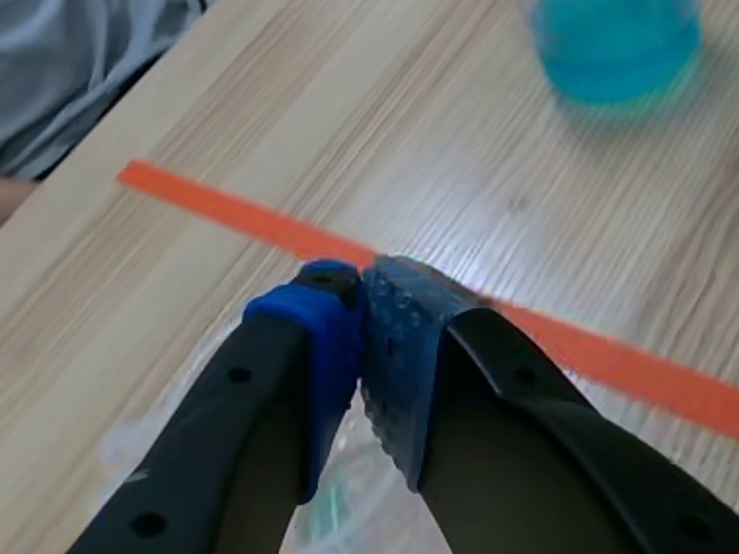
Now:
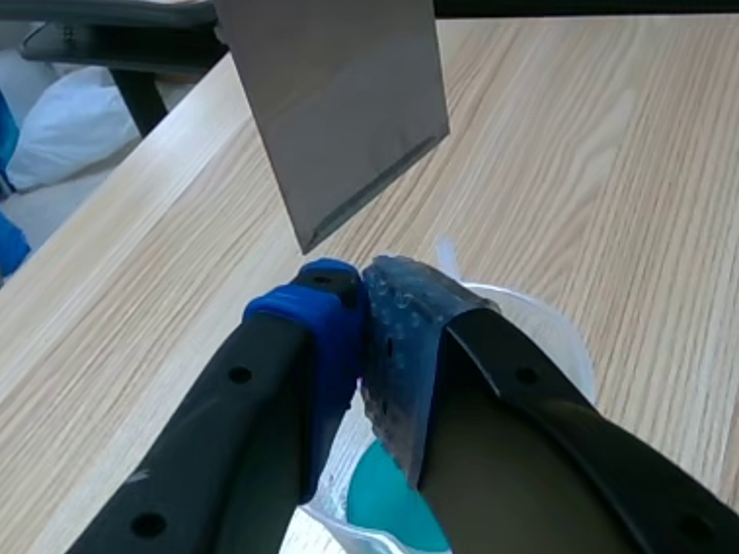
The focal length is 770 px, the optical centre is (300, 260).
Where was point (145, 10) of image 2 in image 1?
out of view
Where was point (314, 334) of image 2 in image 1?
on the gripper
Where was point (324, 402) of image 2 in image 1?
on the gripper
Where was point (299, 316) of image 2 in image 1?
on the gripper
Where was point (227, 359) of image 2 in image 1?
on the gripper
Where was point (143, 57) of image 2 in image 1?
out of view
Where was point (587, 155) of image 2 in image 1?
out of view
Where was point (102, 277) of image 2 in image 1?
out of view
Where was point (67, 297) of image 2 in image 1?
out of view
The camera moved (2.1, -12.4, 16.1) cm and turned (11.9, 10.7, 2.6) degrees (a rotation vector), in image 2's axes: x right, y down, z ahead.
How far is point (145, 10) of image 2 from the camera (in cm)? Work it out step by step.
Match in image 1: out of view, so can't triangulate
Depth: about 79.2 cm
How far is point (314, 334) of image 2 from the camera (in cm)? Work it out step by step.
Match in image 1: it moves with the camera, so can't triangulate
Depth: about 10.4 cm
